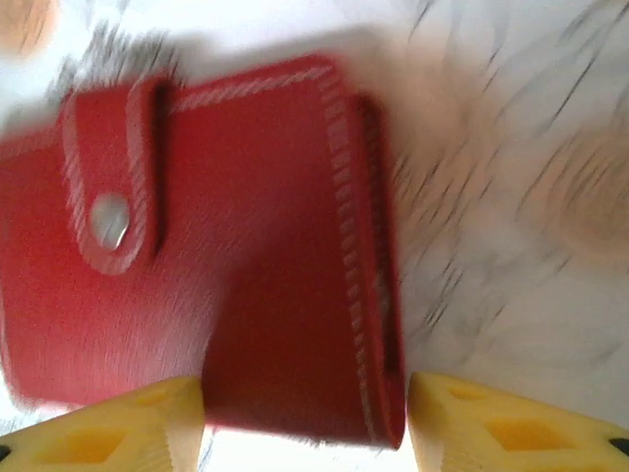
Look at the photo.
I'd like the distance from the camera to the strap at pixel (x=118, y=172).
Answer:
3.5 in
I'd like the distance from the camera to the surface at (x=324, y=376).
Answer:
3.4 in
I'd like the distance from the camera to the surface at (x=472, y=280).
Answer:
3.5 in
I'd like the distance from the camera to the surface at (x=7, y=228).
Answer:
4.3 in
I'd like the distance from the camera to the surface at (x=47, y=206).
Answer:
4.0 in
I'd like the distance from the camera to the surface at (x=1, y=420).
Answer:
6.0 in
